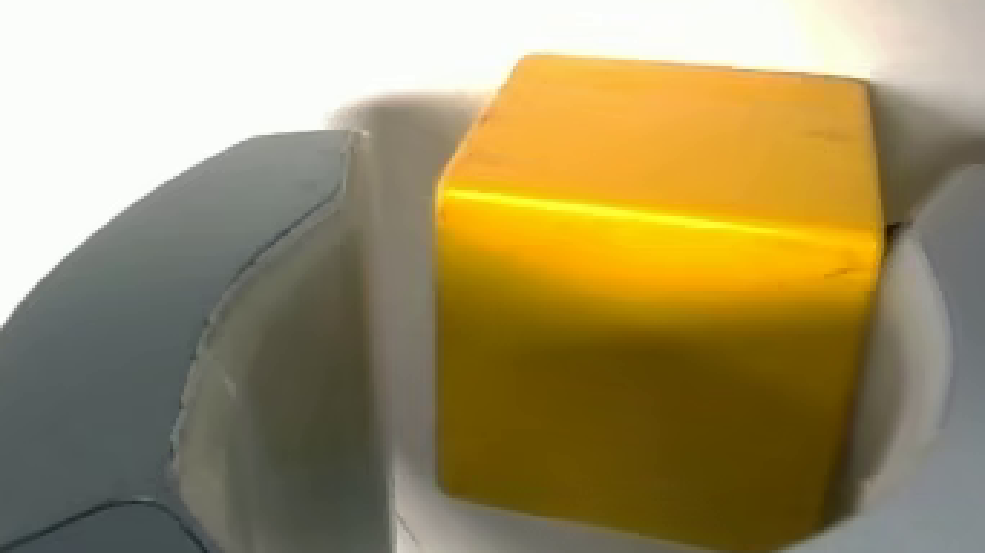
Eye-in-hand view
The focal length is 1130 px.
What's the minimum gripper opening that fits around the yellow cube? I need it in mm. A rough figure will do. Format: JSON -> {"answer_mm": 39}
